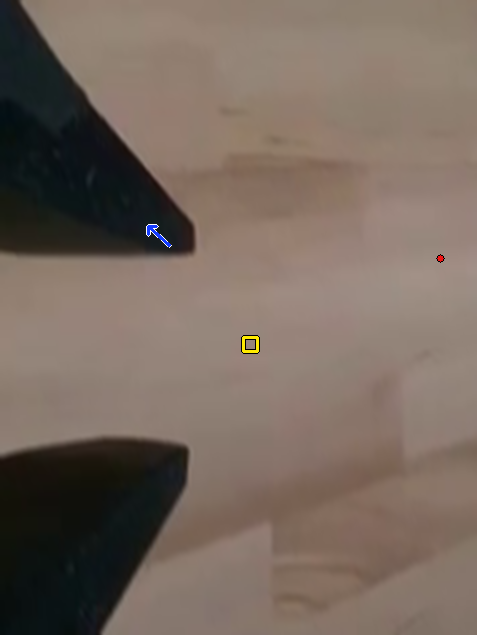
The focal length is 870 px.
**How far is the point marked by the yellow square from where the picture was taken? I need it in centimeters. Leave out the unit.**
33.4

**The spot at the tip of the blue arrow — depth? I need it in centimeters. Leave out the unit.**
9.1

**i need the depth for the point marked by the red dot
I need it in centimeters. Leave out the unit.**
39.8

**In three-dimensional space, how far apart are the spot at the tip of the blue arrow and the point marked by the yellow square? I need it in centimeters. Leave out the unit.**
24.4

